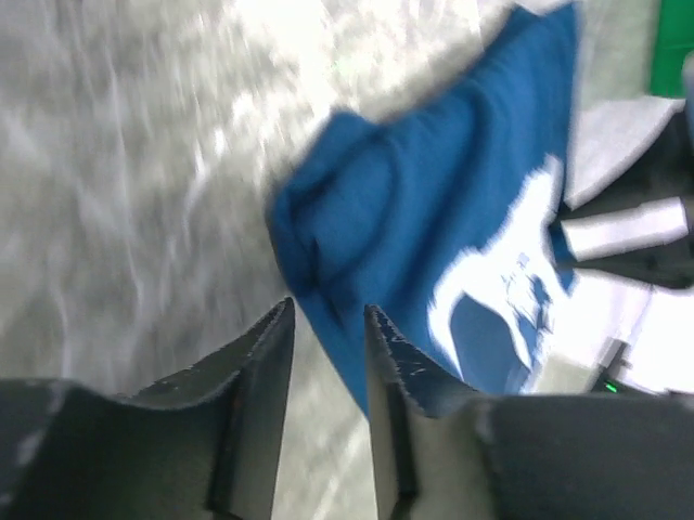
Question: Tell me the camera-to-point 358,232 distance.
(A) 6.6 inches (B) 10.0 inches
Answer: A

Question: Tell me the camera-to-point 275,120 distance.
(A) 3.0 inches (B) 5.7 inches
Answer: B

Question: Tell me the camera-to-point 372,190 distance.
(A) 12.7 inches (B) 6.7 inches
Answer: B

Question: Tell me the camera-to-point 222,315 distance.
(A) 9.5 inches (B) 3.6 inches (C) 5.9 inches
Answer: C

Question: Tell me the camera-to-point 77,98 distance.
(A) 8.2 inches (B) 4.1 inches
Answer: B

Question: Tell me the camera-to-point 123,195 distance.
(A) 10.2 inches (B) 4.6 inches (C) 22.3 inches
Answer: B

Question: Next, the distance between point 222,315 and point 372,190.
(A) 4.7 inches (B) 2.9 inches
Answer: B

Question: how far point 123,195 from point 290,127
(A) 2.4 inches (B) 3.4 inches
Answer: A

